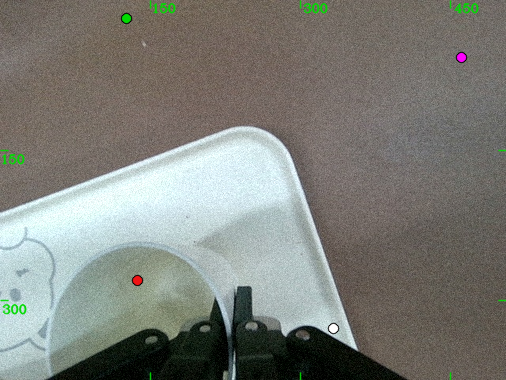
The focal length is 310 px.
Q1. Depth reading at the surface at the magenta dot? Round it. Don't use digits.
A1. Twenty centimetres.

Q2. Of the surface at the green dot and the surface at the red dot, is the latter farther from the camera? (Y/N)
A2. N.

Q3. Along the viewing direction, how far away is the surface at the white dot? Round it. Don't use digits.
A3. Twenty centimetres.

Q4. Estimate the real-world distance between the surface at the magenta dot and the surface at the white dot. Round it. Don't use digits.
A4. Twenty centimetres.

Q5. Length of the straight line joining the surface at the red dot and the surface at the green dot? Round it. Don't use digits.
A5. Eighteen centimetres.

